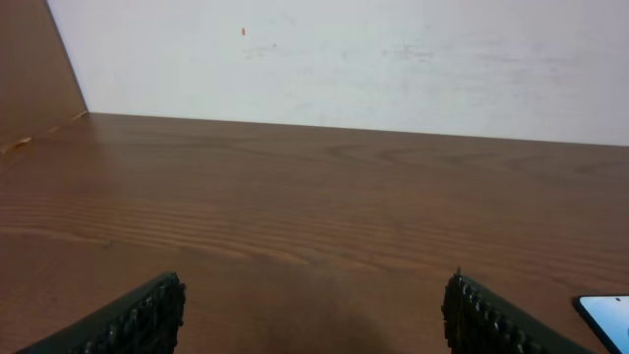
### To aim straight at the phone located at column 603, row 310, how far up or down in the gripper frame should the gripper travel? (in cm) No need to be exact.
Roughly 15 centimetres down.

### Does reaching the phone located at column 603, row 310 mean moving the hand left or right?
Right, I think.

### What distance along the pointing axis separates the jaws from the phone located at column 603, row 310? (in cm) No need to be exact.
I'd say 12 centimetres.

